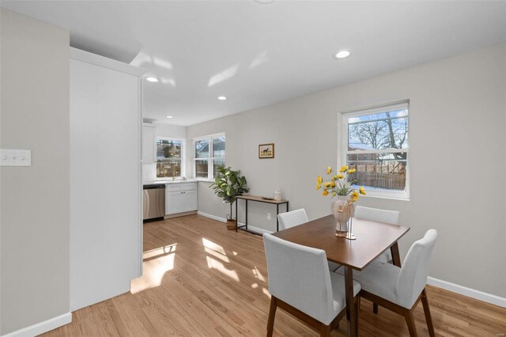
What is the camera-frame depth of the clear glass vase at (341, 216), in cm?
187.4
